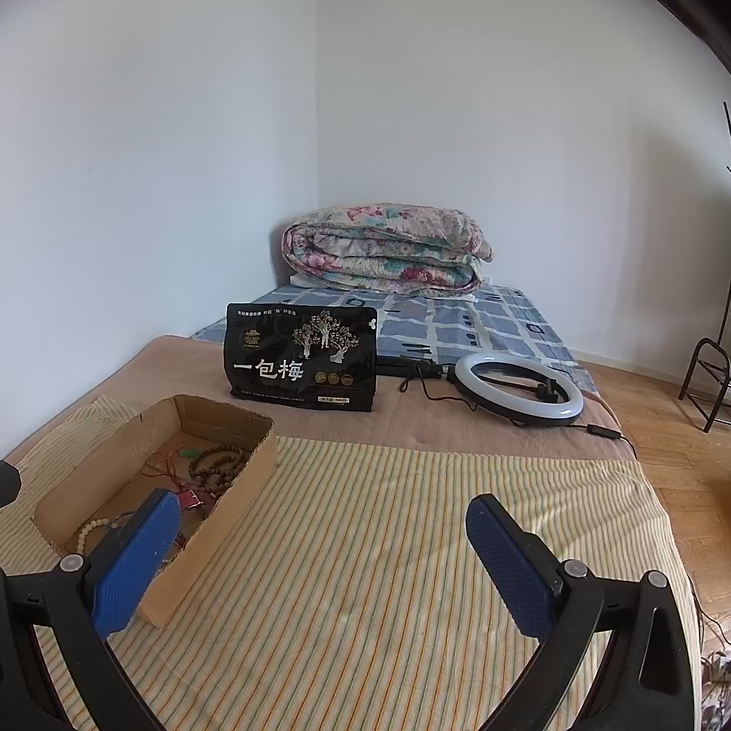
Input: Would the test x > width / 2 evaluate to true for the box seen at (x=109, y=483)?
Output: no
Input: Tapping the box seen at (x=109, y=483) on its right edge sends it which way, toward the centre or away from the centre of the image?
Output: away from the centre
